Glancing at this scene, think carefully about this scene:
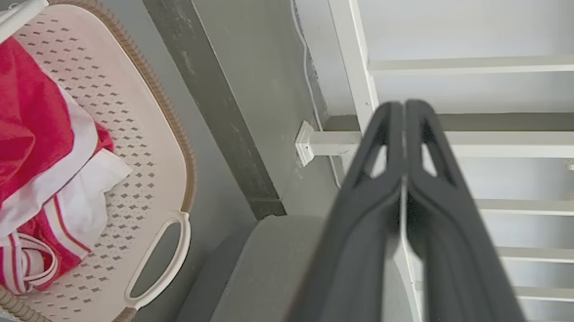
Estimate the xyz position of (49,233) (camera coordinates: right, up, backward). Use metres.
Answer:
(-0.234, -0.070, -0.549)

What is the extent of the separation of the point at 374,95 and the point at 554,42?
449 millimetres

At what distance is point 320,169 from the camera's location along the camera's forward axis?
3.970 ft

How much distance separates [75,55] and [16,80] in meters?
0.068

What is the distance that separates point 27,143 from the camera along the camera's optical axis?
0.465 metres

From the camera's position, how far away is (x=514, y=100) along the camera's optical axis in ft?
3.595

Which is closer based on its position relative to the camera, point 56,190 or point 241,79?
point 56,190

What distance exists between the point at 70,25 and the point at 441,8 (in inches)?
30.63

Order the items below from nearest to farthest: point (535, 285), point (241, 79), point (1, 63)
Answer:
point (1, 63)
point (241, 79)
point (535, 285)

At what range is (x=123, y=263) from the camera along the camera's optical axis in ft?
1.847

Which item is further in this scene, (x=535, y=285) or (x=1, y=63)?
(x=535, y=285)

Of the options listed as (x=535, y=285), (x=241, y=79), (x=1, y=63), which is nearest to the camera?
(x=1, y=63)

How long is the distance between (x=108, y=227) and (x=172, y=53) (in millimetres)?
296

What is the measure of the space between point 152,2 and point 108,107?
219mm

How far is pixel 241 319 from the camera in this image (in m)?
0.707

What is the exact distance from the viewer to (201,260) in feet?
2.869

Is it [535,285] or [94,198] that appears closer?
[94,198]

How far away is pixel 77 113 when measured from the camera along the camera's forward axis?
53.9 cm

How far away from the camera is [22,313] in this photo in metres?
0.411

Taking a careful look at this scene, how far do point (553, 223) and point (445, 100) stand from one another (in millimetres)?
420

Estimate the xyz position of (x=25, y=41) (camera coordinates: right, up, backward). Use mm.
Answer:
(-253, 120, -511)

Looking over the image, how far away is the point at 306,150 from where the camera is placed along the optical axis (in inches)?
42.43

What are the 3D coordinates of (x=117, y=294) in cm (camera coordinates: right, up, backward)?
(-16.2, -12.9, -53.5)
